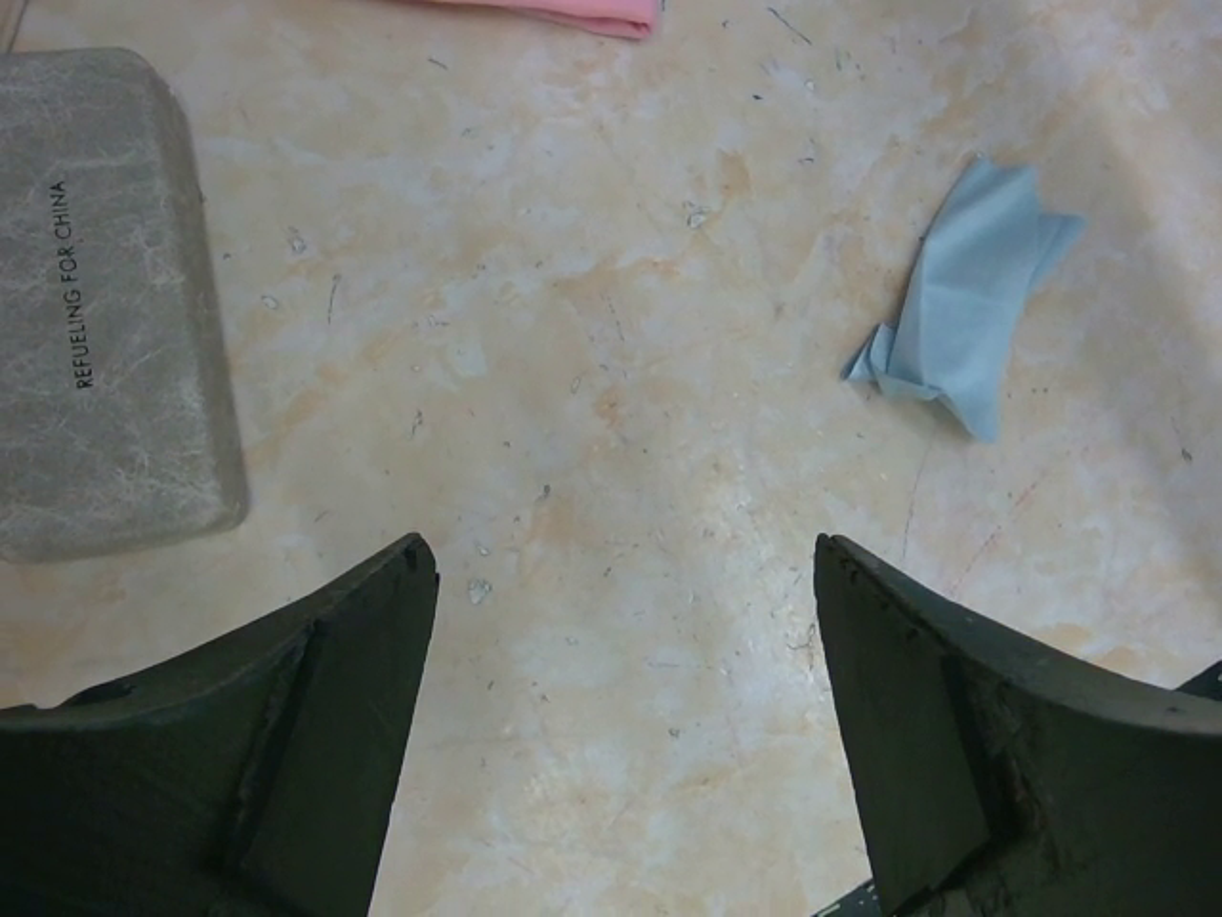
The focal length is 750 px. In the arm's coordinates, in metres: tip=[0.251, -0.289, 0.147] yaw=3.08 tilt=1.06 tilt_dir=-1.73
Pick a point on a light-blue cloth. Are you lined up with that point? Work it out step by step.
Light-blue cloth: at (990, 249)
Going straight down, the gripper lands at: (570, 575)
Gap right in the picture: about 0.178 m
Gap up in the picture: about 0.139 m
Picture right, in the arm's axes = (cos(yaw), sin(yaw)) = (cos(3.08), sin(3.08)) = (-0.998, 0.062)
Picture up, in the arm's axes = (-sin(yaw), cos(yaw)) = (-0.062, -0.998)
Move = gap right * picture right + gap up * picture up = 0.178 * (-0.998, 0.062) + 0.139 * (-0.062, -0.998) = (-0.186, -0.128) m
Target = tip + move = (0.251, -0.289) + (-0.186, -0.128) = (0.065, -0.417) m
Distance to move = sqrt((-0.186)^2 + (-0.128)^2) = 0.226 m
Lined up (within 0.02 m)? 0.226 >= 0.02, so no
